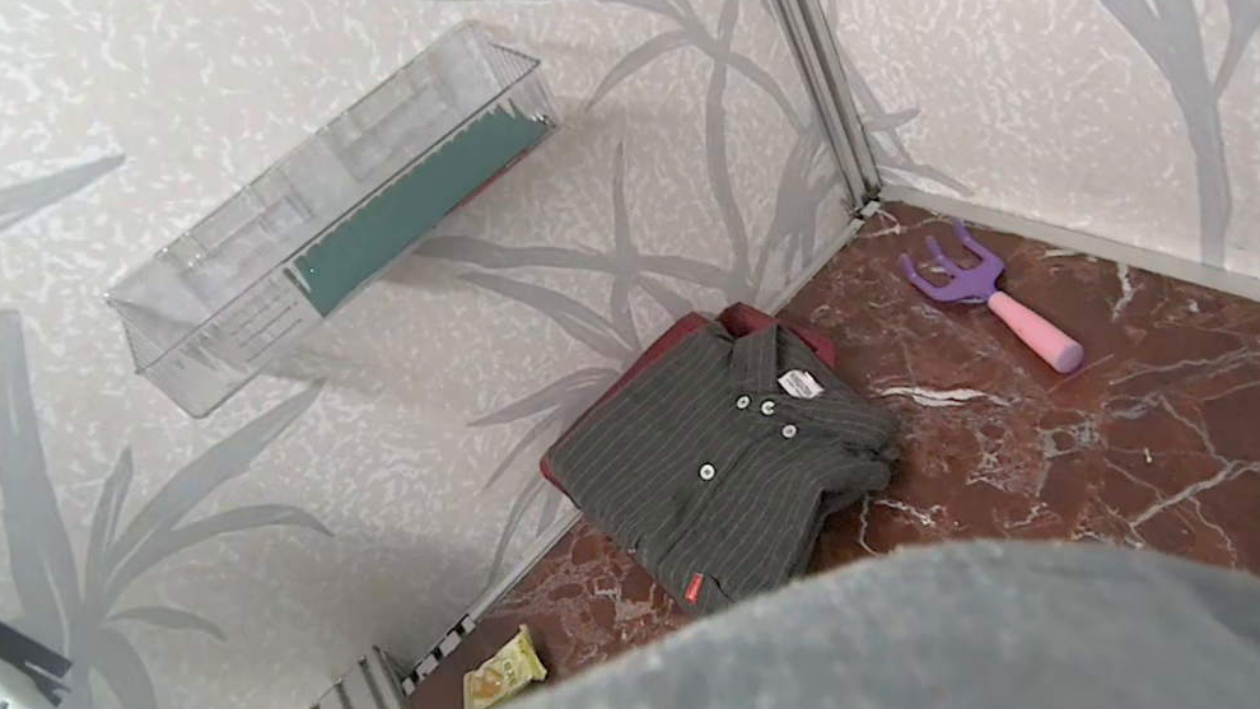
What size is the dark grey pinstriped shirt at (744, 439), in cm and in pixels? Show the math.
Physical span ≈ 23.0 cm
Edge pixels: (634, 553), (820, 361)
Apparent span = √((820 - 634)² + (553 - 361)²) = 267 px
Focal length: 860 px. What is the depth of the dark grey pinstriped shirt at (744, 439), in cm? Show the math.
Depth = focal length · physical span / apparent span = 860 · 23.0 / 267 = 74.1 cm
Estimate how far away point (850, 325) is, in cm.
85.9
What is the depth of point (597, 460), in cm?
77.4
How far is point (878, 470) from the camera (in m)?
0.686
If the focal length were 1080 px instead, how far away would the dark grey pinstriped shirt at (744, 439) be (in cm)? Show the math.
Depth = focal length · physical span / apparent span = 1080 · 23.0 / 267 = 93.0 cm
